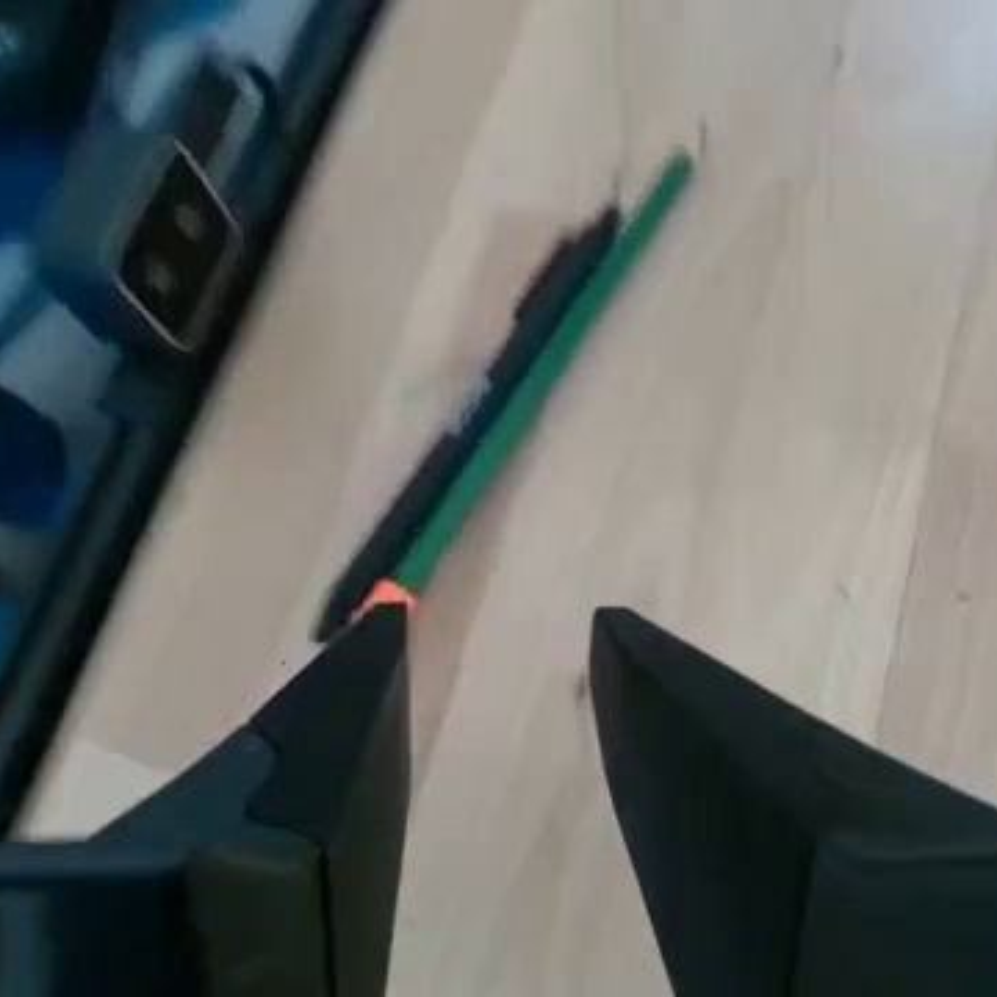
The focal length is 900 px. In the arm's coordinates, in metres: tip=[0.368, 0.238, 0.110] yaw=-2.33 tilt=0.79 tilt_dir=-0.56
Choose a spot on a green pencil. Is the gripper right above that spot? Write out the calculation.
Green pencil: at (630, 250)
Where the gripper would land: (556, 761)
Error right in the image ~ 0.028 m
Error up in the image ~ 0.136 m
Image right, in the arm's axes = (cos(yaw), sin(yaw)) = (cos(-2.33), sin(-2.33)) = (-0.688, -0.725)
Image up, in the arm's axes = (-sin(yaw), cos(yaw)) = (0.725, -0.688)
Move = error right * image right + error up * image up = 0.028 * (-0.688, -0.725) + 0.136 * (0.725, -0.688) = (0.079, -0.114) m
Target = tip + move = (0.368, 0.238) + (0.079, -0.114) = (0.447, 0.124) m
Distance to move = sqrt(0.079**2 + (-0.114)**2) = 0.139 m
Lined up (within 0.02 m)? 0.139 >= 0.02, so no
